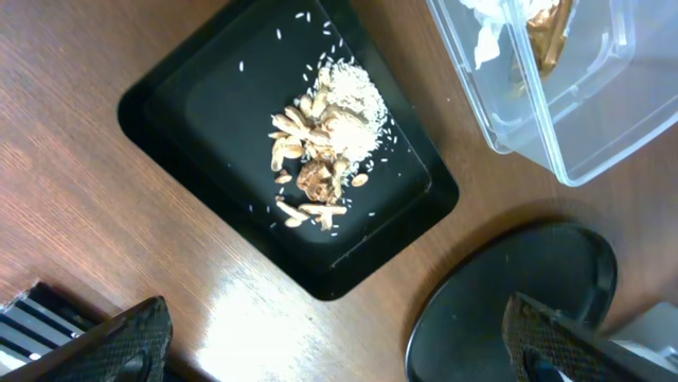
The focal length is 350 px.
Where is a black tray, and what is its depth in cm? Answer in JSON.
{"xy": [196, 109], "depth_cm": 28.1}
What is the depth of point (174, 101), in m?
0.275
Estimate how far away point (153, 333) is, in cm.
8.6
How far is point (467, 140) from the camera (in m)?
0.371
